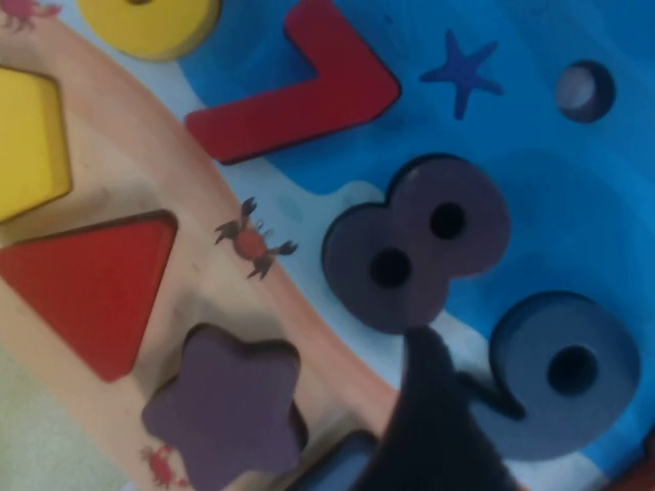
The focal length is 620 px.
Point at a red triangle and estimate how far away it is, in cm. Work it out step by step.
Position in the image: (95, 285)
Endpoints: (83, 228), (118, 379)
Span in the image = sqrt((118 - 83)^2 + (379 - 228)^2) = 155 px
True span: about 3.5 cm
Distance = focal length * true span / span in the image = 620 * 3.5 / 155 = 14.0 cm
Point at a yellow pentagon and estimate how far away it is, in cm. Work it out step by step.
Position in the image: (30, 138)
Endpoints: (35, 75), (35, 207)
Span in the image = 207 - 75 = 132 px
True span: about 2.8 cm
Distance = focal length * true span / span in the image = 620 * 2.8 / 132 = 13.2 cm
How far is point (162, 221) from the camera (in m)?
0.14
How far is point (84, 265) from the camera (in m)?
0.14
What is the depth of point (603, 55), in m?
0.13
